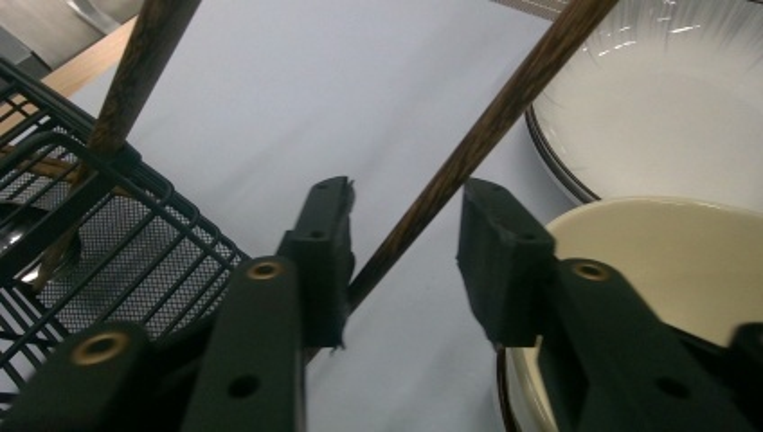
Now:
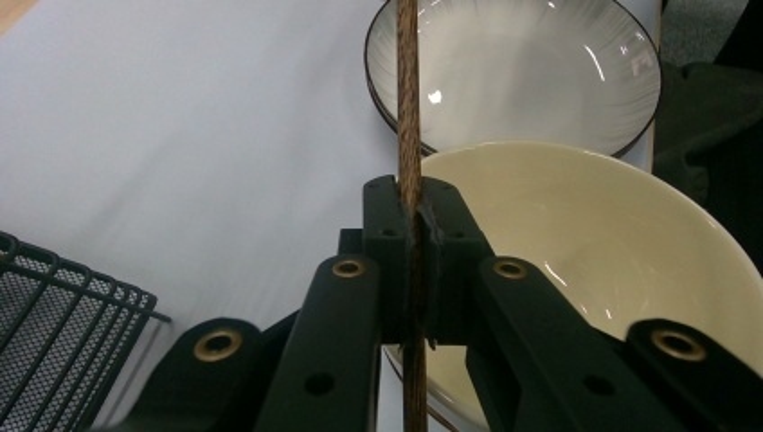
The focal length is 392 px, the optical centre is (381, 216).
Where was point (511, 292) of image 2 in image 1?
on the gripper
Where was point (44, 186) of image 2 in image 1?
[186, 131]
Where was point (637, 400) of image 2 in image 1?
on the gripper
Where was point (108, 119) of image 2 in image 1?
[255, 83]
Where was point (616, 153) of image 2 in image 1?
out of view
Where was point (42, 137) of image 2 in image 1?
[196, 87]
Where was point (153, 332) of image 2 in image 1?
hidden
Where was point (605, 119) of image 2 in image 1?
out of view
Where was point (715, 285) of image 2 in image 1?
out of view
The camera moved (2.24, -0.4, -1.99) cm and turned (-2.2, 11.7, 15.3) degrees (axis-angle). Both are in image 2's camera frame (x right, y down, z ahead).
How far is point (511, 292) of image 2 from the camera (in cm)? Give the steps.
Same point in image 1: it moves with the camera, so can't triangulate
Depth by eye ≈ 6.8 cm
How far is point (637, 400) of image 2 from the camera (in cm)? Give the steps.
Same point in image 1: it moves with the camera, so can't triangulate
Depth by eye ≈ 4.8 cm
